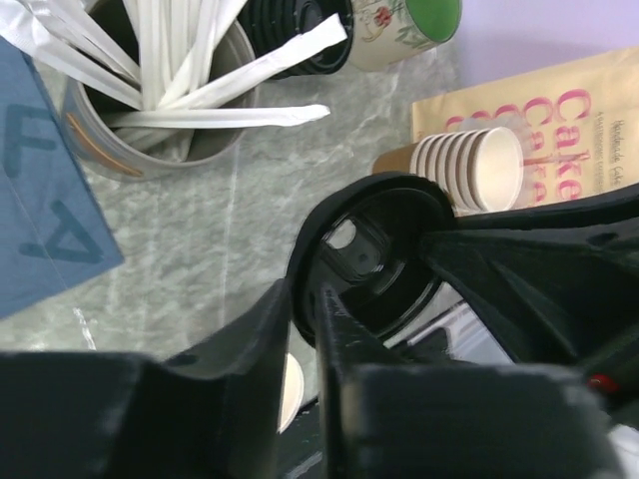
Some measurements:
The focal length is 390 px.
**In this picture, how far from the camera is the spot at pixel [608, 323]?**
About 13.3 cm

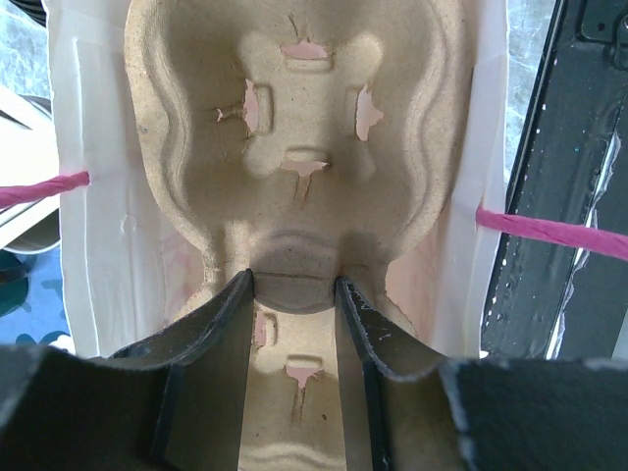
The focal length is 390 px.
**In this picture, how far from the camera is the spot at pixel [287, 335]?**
About 19.3 cm

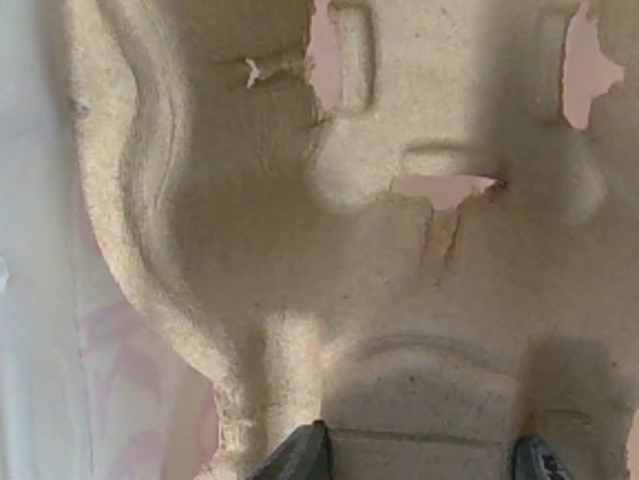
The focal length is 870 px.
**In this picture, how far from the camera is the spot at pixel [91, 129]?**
About 13.6 cm

